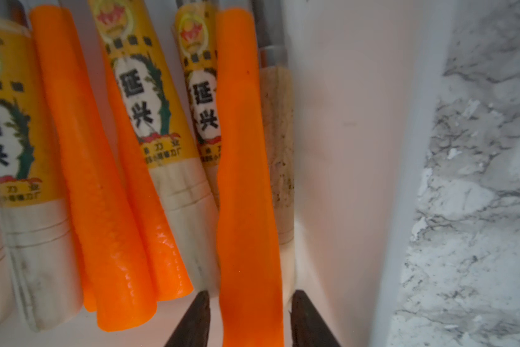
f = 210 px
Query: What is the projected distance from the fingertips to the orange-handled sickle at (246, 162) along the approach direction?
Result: 0.014 m
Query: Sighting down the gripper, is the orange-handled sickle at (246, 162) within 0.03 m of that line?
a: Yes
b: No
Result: b
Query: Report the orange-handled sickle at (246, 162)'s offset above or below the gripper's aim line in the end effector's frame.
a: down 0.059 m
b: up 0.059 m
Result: b
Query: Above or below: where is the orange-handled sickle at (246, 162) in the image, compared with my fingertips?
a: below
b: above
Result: b
